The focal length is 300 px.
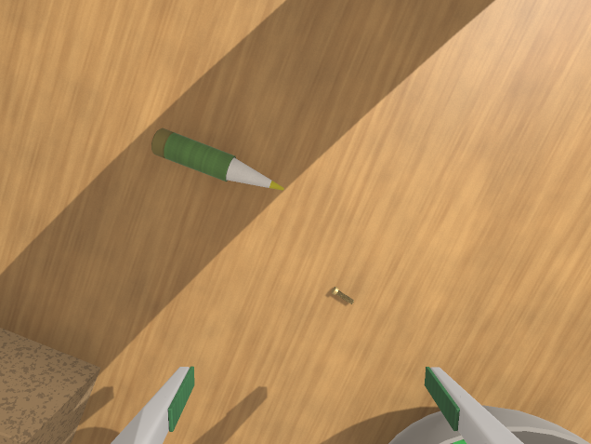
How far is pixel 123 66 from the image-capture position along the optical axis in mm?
210

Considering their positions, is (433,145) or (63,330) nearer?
(433,145)

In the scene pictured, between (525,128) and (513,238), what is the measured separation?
3.14 inches

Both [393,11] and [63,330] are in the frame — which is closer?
[393,11]

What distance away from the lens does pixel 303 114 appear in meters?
0.21

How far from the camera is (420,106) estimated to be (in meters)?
0.21

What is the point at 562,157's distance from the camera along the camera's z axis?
0.22 meters

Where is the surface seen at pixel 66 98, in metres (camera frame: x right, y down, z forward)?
(-0.160, -0.086, 0.213)

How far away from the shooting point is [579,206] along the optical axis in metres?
0.23

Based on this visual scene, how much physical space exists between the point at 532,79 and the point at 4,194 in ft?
1.27

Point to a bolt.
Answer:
(342, 295)

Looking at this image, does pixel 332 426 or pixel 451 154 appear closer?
pixel 451 154

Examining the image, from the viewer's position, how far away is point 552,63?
0.21 m

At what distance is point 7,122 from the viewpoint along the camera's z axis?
0.21m

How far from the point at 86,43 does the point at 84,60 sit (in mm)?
11

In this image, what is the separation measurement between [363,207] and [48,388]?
25.3cm

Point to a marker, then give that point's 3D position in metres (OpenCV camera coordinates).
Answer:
[206, 159], at (-0.058, -0.041, 0.201)

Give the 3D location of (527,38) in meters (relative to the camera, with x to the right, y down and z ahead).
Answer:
(0.159, -0.125, 0.208)

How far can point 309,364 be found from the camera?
244mm
